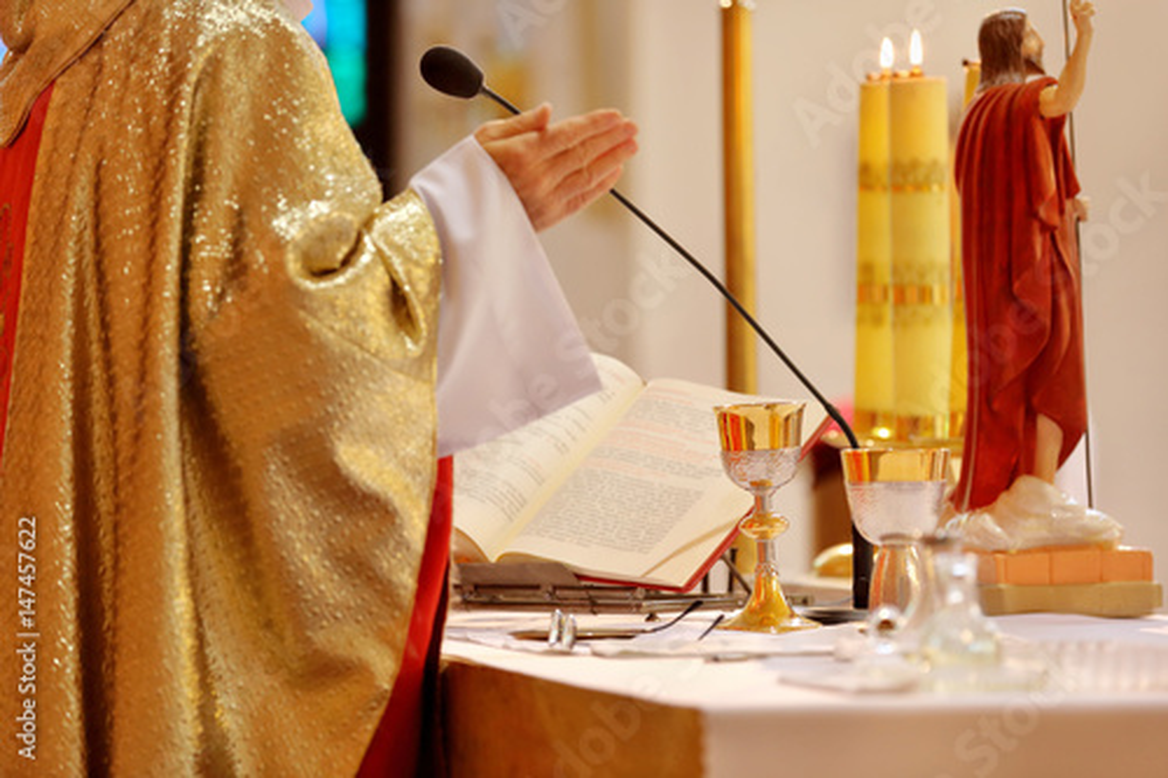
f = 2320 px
the open book/the white alb sleeve farther from lens	open book
straight-line distance the golden chalice at (762, 477) to pixel (96, 510) (metres)	0.50
the golden chalice at (762, 477) depth value (metres)	1.76
the white alb sleeve at (496, 307) / the open book at (613, 487) distance (metres)	0.42
the tall candle at (921, 258) behind pixel (96, 510) (depth) (metres)	0.72
